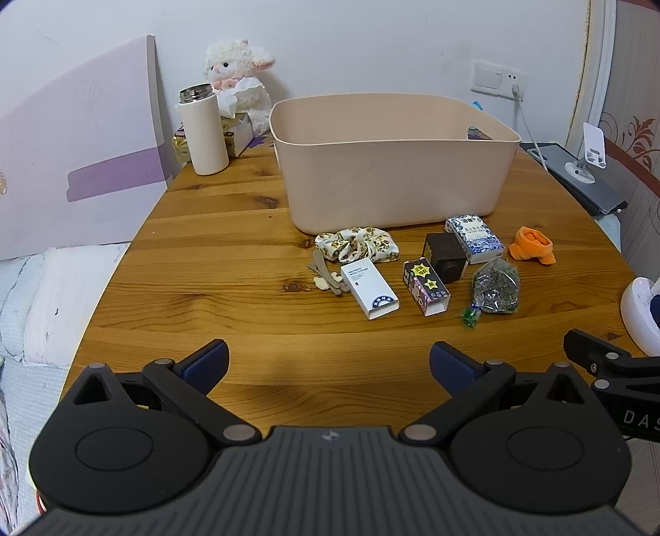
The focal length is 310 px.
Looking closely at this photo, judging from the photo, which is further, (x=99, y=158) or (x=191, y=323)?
(x=99, y=158)

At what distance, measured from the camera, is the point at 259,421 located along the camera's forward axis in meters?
0.206

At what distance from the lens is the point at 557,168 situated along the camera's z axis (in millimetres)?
600

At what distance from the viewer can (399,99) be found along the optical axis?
0.424 meters

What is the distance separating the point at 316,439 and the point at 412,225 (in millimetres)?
336

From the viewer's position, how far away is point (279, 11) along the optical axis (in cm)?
50.6

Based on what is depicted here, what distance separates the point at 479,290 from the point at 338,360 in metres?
0.148

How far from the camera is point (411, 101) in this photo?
42.6 centimetres

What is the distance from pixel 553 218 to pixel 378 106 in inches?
12.87

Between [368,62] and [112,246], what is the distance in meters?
0.870

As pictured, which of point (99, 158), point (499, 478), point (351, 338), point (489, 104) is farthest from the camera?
point (489, 104)

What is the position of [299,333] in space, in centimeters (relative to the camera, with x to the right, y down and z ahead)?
(-2.7, 5.7, 26.3)

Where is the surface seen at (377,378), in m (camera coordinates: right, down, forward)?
(0.037, 0.087, 0.230)

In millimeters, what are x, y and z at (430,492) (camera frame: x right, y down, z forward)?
(18, 39, 41)

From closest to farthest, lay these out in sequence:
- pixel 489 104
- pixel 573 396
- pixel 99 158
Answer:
pixel 573 396 < pixel 99 158 < pixel 489 104

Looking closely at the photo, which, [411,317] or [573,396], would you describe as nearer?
[573,396]

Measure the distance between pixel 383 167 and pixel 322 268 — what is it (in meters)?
0.115

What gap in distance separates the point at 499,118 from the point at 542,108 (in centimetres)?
16.5

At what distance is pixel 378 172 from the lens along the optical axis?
290 millimetres

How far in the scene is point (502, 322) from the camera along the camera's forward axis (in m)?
0.260

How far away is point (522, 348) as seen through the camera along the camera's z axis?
9.36 inches

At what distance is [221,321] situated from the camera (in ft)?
0.895

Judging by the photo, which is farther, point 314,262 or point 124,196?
point 124,196
